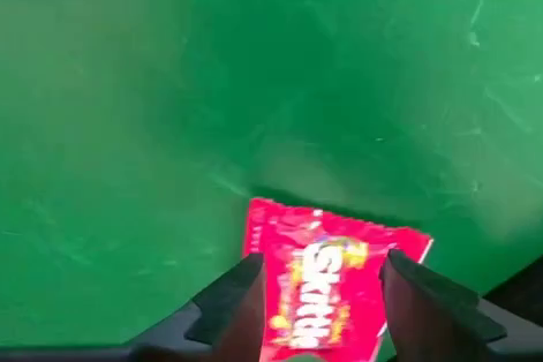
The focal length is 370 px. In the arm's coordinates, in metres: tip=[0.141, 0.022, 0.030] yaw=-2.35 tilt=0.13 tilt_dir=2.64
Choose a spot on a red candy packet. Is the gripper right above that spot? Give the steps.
Red candy packet: at (319, 288)
Spot straight below the gripper: (320, 219)
Error right in the picture ~ 0.000 m
Error up in the picture ~ -0.027 m
Picture right, in the arm's axes = (cos(yaw), sin(yaw)) = (cos(-2.35), sin(-2.35)) = (-0.703, -0.711)
Picture up, in the arm's axes = (-sin(yaw), cos(yaw)) = (0.711, -0.703)
Move = error right * picture right + error up * picture up = 0.000 * (-0.703, -0.711) + (-0.027) * (0.711, -0.703) = (-0.019, 0.019) m
Target = tip + move = (0.141, 0.022) + (-0.019, 0.019) = (0.122, 0.041) m
Length of the move = sqrt((-0.019)**2 + 0.019**2) = 0.027 m
Lined up (within 0.02 m)? 0.027 >= 0.02, so no
